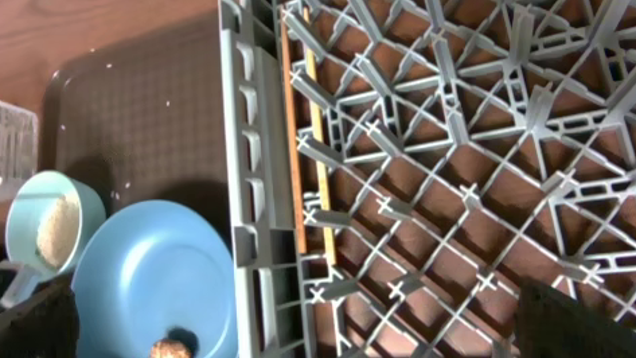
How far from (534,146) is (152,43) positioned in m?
0.422

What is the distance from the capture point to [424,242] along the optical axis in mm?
357

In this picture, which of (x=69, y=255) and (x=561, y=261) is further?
(x=69, y=255)

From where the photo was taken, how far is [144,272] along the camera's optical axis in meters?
0.456

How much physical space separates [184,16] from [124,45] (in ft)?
0.305

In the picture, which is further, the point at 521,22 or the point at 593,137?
the point at 593,137

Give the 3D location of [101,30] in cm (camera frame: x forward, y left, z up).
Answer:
(54.3, 28.1, 19.2)

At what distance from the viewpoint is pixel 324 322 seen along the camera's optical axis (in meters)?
0.378

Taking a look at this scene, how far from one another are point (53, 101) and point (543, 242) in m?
0.584

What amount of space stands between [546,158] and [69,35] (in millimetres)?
587

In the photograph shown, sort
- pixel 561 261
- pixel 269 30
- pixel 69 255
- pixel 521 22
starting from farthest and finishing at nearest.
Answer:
1. pixel 69 255
2. pixel 269 30
3. pixel 561 261
4. pixel 521 22

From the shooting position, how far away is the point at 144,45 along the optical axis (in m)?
0.510

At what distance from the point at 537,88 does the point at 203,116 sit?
31.6 cm

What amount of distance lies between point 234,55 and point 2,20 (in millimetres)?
523

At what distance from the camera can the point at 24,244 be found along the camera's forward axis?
1.592 ft

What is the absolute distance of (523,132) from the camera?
335 millimetres

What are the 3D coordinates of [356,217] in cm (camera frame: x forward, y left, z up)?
(38.0, -3.3, -3.3)

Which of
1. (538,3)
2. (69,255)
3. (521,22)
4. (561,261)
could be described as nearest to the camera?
(521,22)

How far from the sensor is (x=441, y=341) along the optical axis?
1.123ft

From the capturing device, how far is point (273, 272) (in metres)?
0.347

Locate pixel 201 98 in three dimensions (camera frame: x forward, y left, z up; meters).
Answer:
(0.465, 0.127, 0.087)

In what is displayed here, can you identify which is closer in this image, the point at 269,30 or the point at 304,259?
the point at 304,259

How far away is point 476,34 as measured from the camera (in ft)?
1.143
